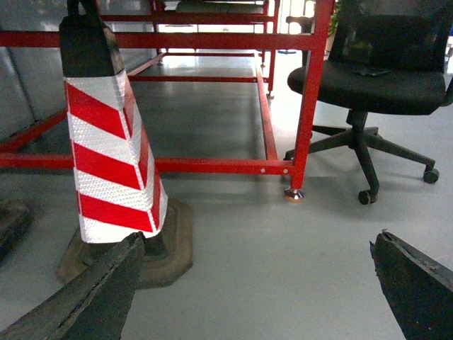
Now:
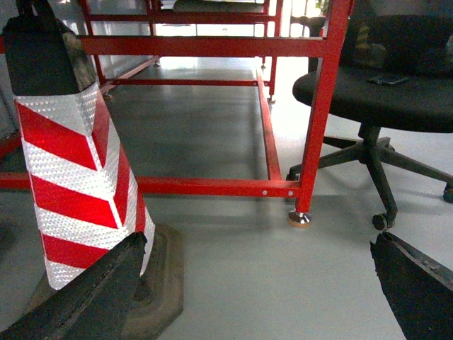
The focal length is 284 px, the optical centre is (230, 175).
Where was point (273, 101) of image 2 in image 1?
[272, 97]
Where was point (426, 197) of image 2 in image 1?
[407, 178]
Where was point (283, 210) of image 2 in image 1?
[279, 188]
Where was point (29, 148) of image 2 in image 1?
[73, 120]
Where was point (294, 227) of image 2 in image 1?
[289, 202]
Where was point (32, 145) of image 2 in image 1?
[76, 117]
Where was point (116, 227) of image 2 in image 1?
[139, 188]
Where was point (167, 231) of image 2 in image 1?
[177, 204]
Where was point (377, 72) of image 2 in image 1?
[363, 65]
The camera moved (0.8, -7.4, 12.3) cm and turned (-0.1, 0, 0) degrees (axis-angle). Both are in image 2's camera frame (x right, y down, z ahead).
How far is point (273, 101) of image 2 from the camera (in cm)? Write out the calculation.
In image 1: (272, 97)
Lens distortion: small
Corrected for the turn = (272, 97) rotated by (0.1, 0, 0) degrees = (272, 96)
Parallax in y = 96 − 101 = -5 px, too small to triangulate
Estimated depth ≈ 209.6 cm
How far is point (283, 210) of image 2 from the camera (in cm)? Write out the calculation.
In image 1: (279, 188)
Lens distortion: small
Corrected for the turn = (279, 188) rotated by (0.1, 0, 0) degrees = (279, 188)
Parallax in y = 188 − 210 = -22 px
Pixels from centre = 188 − 175 = 13 px
Depth = (focal length × move down − pixels from centre × move ahead) ÷ parallax = (284 × (-7.4) − 13 × 12.3) ÷ (-22) = (-2101.6 − 159.9) ÷ (-22) = -2261.5 ÷ (-22) = 102.8 cm
